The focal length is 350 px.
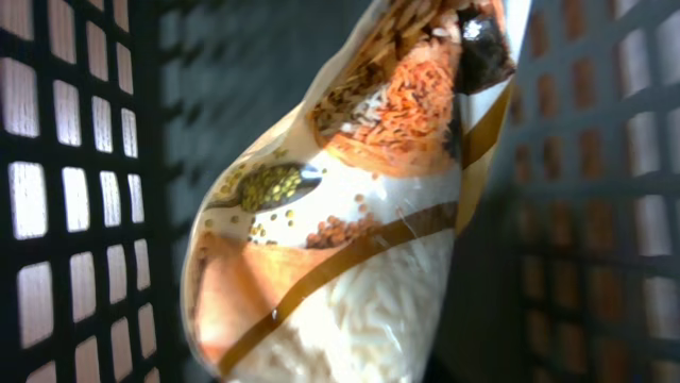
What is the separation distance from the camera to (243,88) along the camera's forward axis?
22.4 cm

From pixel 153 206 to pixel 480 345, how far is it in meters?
0.237

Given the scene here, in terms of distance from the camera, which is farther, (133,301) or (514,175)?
(514,175)

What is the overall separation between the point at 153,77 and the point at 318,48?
106 mm

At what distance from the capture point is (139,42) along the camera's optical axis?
0.686 ft

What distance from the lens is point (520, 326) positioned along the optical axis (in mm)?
242

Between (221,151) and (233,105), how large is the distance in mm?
31

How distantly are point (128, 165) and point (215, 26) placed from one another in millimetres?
102

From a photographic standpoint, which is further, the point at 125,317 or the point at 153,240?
the point at 153,240

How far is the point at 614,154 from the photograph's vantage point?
6.33 inches

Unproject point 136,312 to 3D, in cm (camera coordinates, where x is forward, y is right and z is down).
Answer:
(19.3, -11.3, 6.9)

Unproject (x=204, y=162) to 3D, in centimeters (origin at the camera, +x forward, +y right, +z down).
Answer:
(22.0, -8.5, -1.8)

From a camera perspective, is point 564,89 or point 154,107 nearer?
point 564,89

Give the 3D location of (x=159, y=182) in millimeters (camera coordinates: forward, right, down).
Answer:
(216, -111, -5)

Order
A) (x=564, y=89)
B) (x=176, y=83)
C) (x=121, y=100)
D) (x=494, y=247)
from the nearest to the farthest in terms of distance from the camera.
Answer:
(x=564, y=89) < (x=121, y=100) < (x=176, y=83) < (x=494, y=247)

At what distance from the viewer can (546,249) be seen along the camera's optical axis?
21.6 cm

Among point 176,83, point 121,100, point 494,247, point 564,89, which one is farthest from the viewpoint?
point 494,247

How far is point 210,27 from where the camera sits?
217mm

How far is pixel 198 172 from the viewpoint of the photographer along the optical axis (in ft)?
0.720

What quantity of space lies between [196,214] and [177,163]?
0.112 feet

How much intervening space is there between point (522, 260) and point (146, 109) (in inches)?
10.44

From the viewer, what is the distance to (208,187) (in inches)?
8.65

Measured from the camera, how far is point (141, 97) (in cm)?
21.1
